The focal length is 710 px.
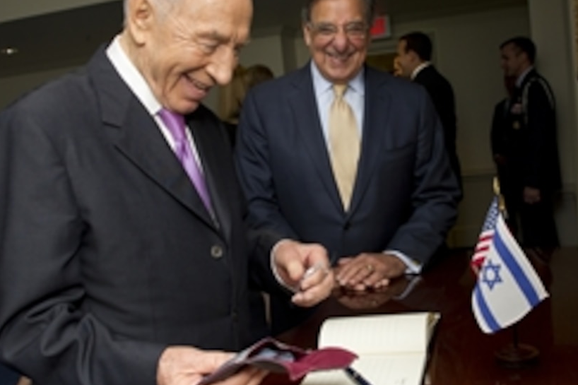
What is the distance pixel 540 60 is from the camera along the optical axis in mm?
6083

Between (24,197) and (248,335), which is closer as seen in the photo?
(24,197)

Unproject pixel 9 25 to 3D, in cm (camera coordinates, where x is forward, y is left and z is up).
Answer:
(707, 280, 168)

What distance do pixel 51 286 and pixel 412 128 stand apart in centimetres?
138

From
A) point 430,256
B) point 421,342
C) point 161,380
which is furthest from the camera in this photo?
point 430,256

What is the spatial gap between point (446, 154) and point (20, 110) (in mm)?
1483

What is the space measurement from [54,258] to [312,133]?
1209mm

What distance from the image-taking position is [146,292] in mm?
1211

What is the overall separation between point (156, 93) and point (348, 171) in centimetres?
100

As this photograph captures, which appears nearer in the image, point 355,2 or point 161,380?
point 161,380

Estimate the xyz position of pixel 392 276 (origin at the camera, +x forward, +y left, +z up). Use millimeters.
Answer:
(1905, -276, -224)

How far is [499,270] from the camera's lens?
1.08 meters

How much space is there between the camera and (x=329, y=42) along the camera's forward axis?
84.7 inches

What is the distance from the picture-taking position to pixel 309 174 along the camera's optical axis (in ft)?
7.10

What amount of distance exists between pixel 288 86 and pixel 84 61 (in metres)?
9.29

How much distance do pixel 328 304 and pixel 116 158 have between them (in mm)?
706

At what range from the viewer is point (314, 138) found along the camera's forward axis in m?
2.19

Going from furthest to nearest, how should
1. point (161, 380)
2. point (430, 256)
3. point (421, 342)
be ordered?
point (430, 256)
point (421, 342)
point (161, 380)

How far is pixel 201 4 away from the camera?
1185 mm

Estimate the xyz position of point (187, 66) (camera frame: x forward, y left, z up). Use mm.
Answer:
(1239, 178, 222)

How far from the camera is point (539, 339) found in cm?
125

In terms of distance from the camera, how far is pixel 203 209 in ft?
4.21
